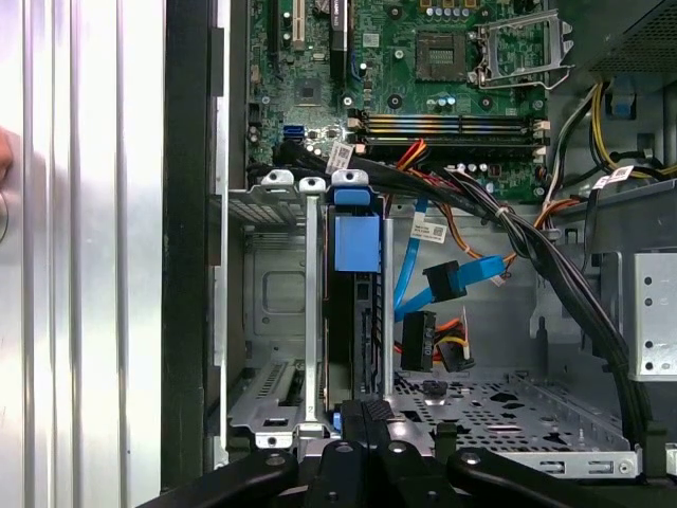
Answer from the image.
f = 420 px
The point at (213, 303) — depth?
The camera is 188 millimetres from the point at (213, 303).
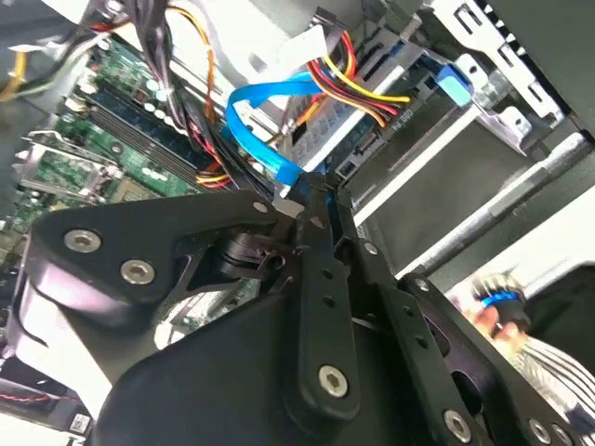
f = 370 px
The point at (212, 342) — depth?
The camera is 67 millimetres from the point at (212, 342).
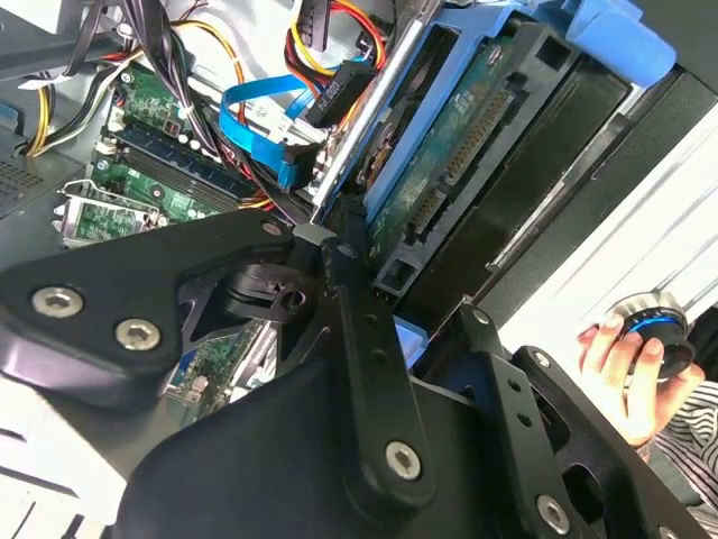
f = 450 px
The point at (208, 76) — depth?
The camera is 315 millimetres from the point at (208, 76).
